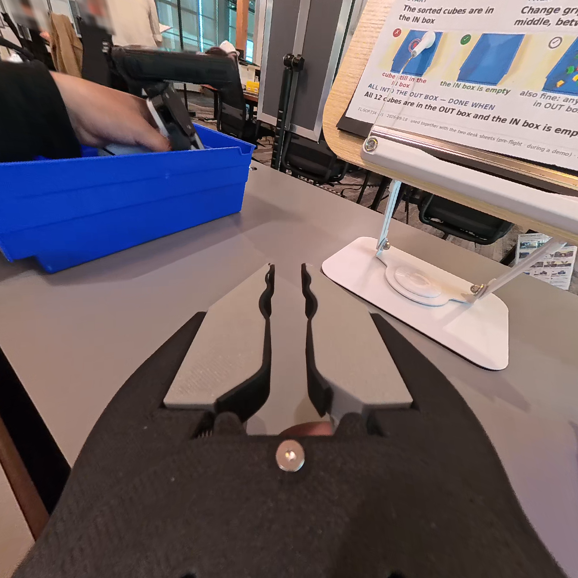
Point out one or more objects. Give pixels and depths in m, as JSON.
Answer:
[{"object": "white metal stand", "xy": [419, 300], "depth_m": 0.297}, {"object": "grey framed panel", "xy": [321, 72], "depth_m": 0.612}, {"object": "pale wooden board", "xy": [340, 103], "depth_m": 0.246}, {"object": "smooth grey tabletop", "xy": [156, 312], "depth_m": 0.222}]

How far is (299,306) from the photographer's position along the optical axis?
0.262 metres

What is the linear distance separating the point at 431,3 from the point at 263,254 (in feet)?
0.899

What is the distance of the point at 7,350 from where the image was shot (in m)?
0.174

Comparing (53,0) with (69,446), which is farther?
(53,0)

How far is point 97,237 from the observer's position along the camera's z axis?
9.72 inches

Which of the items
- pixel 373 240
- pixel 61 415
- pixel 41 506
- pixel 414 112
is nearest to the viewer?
pixel 41 506

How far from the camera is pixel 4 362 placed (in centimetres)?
16.9

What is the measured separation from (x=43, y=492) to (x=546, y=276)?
8.276 feet

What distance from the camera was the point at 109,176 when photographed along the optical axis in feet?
0.732

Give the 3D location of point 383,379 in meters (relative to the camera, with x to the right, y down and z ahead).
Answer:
(0.027, 0.026, 0.070)

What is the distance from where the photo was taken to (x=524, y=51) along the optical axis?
17.4 cm

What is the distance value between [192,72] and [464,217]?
5.842ft

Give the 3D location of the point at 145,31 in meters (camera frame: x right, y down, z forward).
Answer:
(-1.280, -2.298, 2.164)

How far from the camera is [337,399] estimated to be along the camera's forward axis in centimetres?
6.8

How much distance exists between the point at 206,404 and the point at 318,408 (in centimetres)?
3.4

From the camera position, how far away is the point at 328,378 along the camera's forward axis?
0.069 metres

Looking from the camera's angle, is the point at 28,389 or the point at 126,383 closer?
the point at 126,383
